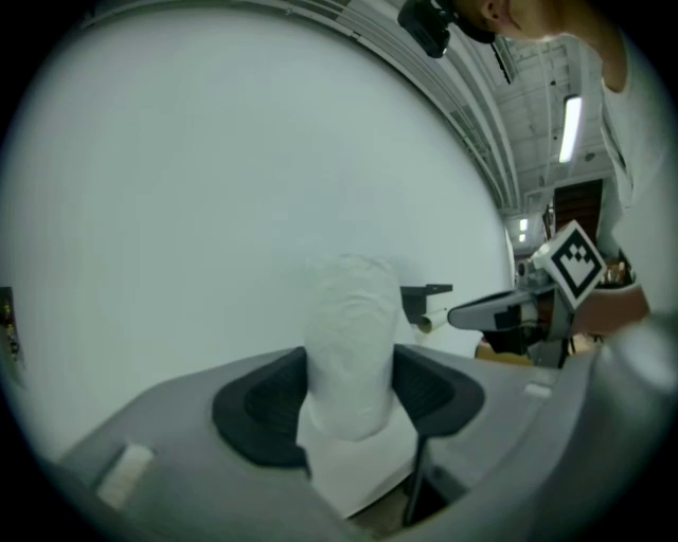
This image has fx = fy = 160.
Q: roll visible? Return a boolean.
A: true
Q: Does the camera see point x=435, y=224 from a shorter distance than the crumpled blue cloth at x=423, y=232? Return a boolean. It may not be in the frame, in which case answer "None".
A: None
